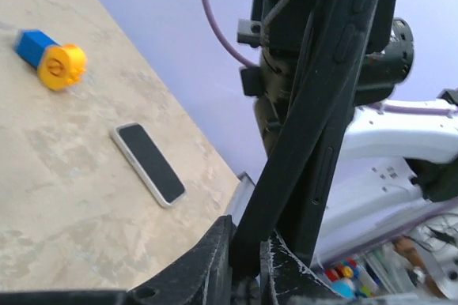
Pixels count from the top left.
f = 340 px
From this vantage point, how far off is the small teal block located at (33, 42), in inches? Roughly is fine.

17 inches

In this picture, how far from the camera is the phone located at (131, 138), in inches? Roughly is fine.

22 inches

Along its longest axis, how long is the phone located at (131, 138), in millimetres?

149 millimetres

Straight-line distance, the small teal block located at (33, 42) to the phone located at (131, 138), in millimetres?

182 millimetres

